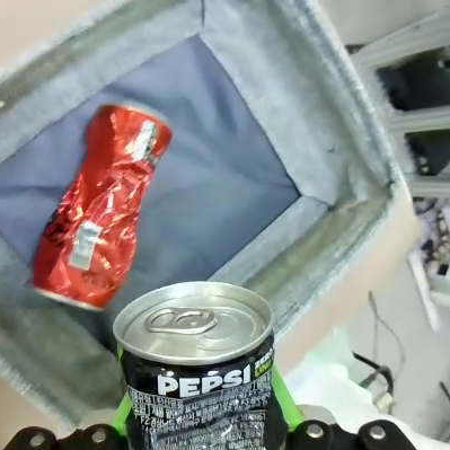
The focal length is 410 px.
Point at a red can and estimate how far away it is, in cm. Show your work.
Position in the image: (97, 205)
Opposite edges: (67, 302), (137, 109)
Apparent size = sqrt((137 - 67)**2 + (302 - 109)**2) = 205 px
Actual size ~ 12.0 cm
Distance = focal length * actual size / apparent size = 410 * 12.0 / 205 = 24.0 cm
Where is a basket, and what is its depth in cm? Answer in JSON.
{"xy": [291, 79], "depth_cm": 29.2}
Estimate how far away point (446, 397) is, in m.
1.934
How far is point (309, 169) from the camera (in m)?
0.328
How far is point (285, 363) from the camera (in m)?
0.367
